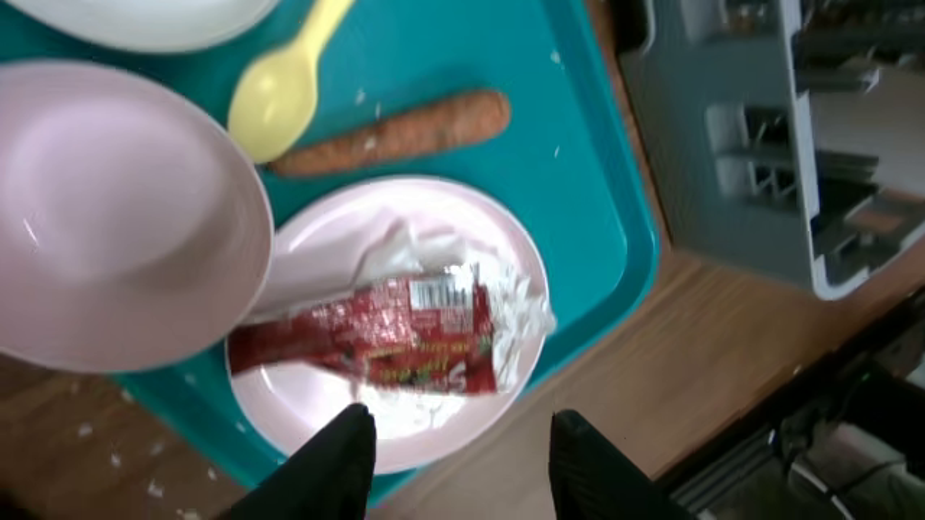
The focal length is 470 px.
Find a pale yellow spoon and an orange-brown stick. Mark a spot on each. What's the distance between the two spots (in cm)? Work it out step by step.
Pale yellow spoon: at (275, 101), depth ~ 21.1 cm
Orange-brown stick: at (467, 117), depth ~ 23.3 cm
Gap in the image plane ~ 8.7 cm
Depth gap = 23.3 - 21.1 = 2.2 cm
Total distance = sqrt(gap in the image plane**2 + depth gap**2) = sqrt(8.7**2 + 2.2**2) = 9.0 cm
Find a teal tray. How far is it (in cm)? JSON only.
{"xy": [415, 49], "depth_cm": 23.9}
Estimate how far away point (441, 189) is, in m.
0.25
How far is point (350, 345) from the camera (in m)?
0.24
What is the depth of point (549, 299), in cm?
29.5
